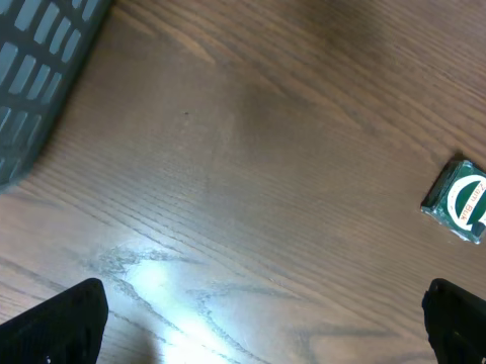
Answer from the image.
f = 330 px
<question>Would the hand remain short of the green packet following a 90mm forward move along its axis? True or false?</question>
<answer>true</answer>
<question>Tell me the sideways distance I'd have to cover to line up with the green packet. I need it in millimetres. Positive means left.</question>
<answer>-204</answer>
